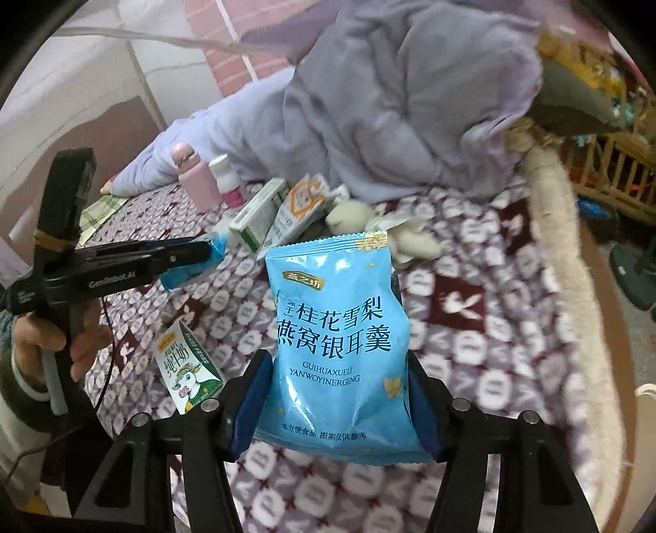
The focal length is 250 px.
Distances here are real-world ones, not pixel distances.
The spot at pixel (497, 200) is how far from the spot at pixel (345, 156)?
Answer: Close to 7.4 inches.
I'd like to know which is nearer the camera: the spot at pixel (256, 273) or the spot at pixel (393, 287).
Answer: The spot at pixel (393, 287).
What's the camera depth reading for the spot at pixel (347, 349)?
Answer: Approximately 4.1 inches.
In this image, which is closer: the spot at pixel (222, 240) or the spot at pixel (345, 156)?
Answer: I'd say the spot at pixel (222, 240).
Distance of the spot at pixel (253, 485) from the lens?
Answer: Around 5.3 inches.
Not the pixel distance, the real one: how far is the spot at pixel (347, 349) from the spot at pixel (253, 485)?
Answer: 5.2 inches or so.
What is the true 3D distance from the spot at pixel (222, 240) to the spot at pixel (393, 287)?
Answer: That's roughly 6.2 inches.
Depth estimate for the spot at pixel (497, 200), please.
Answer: I'd estimate 8.5 inches.
